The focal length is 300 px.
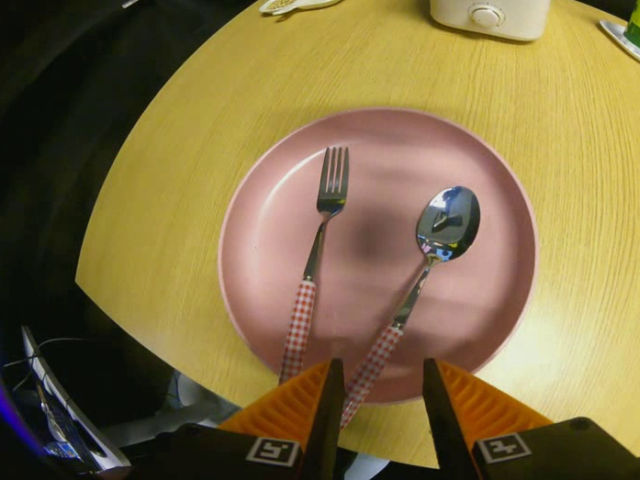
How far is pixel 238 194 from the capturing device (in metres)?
0.22

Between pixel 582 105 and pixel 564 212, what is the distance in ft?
0.45

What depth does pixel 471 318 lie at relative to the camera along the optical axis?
0.16m

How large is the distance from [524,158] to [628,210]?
0.331ft

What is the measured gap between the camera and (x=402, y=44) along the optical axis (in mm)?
251

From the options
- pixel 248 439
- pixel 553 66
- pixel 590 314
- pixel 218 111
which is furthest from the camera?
pixel 218 111

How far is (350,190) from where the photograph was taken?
0.22 metres

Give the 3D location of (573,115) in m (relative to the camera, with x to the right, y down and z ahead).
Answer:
(0.209, -0.132, 0.169)

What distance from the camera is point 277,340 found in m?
0.20

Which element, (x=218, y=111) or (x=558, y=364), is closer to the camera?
(x=558, y=364)

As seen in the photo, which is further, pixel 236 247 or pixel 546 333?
pixel 236 247

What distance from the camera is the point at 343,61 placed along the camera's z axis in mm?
268

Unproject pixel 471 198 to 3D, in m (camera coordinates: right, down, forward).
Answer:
(0.099, -0.033, 0.180)

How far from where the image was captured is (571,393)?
0.412 feet

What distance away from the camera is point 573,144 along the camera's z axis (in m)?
0.17

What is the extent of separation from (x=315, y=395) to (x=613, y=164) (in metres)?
0.28

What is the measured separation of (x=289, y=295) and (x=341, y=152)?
0.13 m

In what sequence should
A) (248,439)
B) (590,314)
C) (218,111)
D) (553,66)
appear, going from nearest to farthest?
(248,439)
(590,314)
(553,66)
(218,111)

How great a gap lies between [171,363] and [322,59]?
1.295ft

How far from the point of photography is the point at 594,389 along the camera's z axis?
0.387ft

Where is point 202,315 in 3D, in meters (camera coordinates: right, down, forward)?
(-0.106, 0.073, 0.244)

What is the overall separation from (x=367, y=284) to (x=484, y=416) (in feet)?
0.42

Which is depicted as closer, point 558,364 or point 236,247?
point 558,364
